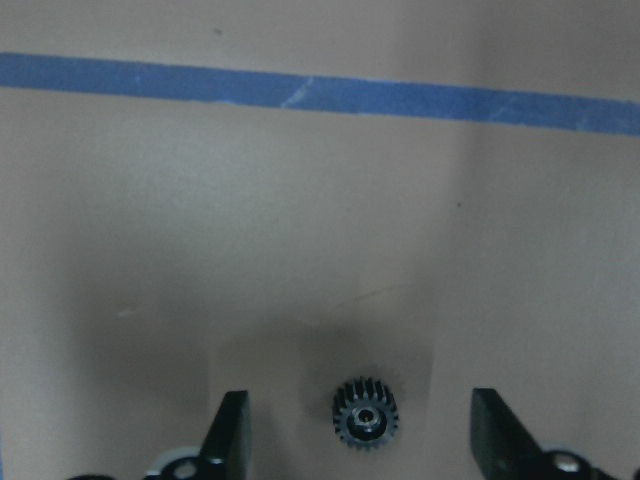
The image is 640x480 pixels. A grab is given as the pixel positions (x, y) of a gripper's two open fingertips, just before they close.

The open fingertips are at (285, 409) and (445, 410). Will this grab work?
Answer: Yes

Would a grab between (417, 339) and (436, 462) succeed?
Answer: No

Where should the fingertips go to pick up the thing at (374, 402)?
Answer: [[301, 419], [427, 400]]

